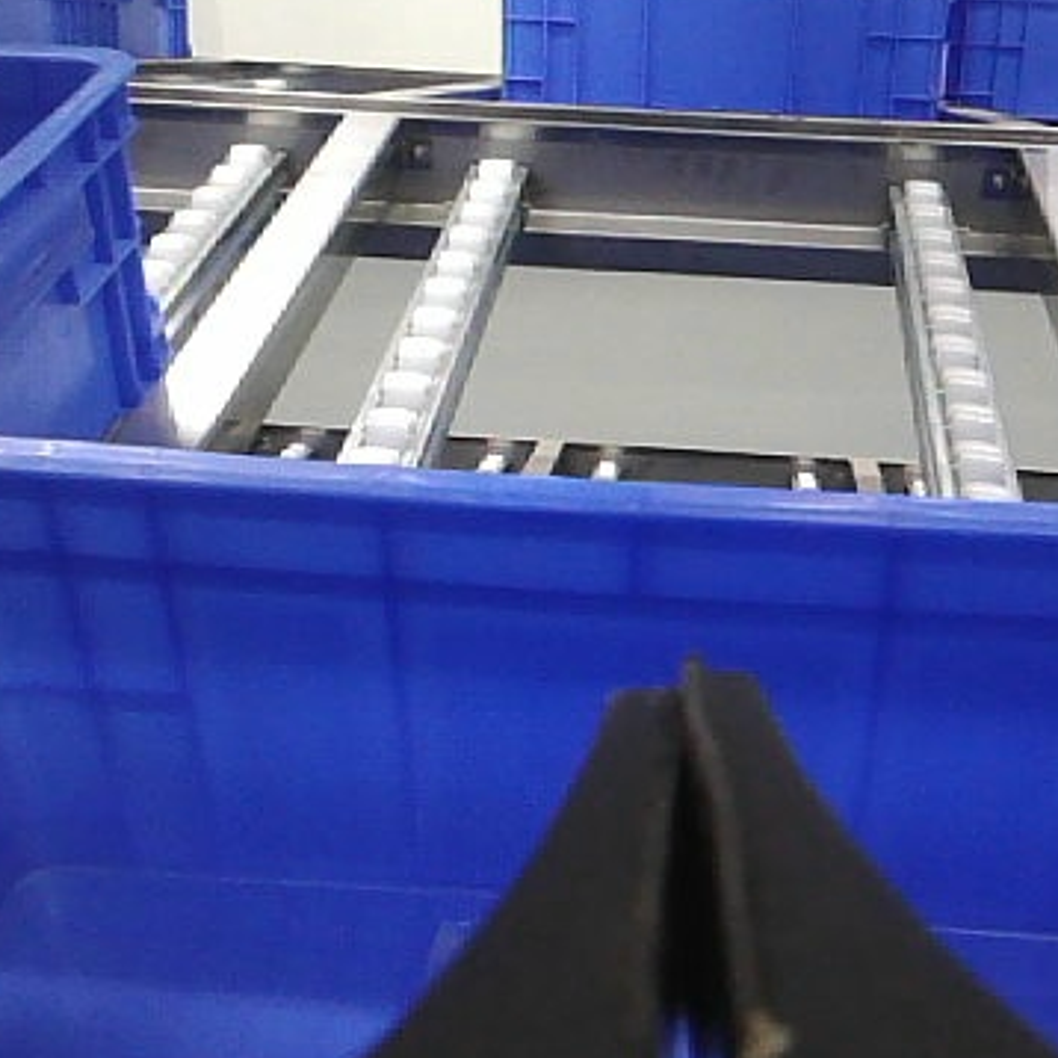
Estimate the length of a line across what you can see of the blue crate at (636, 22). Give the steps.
Actual span ≈ 39.7 cm
Opposite edges: (506, 15), (943, 34)
Span in pixels = √((943 - 506)² + (34 - 15)²) = 437 px
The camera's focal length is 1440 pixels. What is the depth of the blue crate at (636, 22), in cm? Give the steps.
Depth = focal length · actual span / span in pixels = 1440 · 39.7 / 437 = 130.8 cm
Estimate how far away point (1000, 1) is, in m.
1.58
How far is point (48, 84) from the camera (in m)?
0.67
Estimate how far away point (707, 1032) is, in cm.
9.7
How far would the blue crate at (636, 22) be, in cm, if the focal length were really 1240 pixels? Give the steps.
Depth = focal length · actual span / span in pixels = 1240 · 39.7 / 437 = 112.6 cm
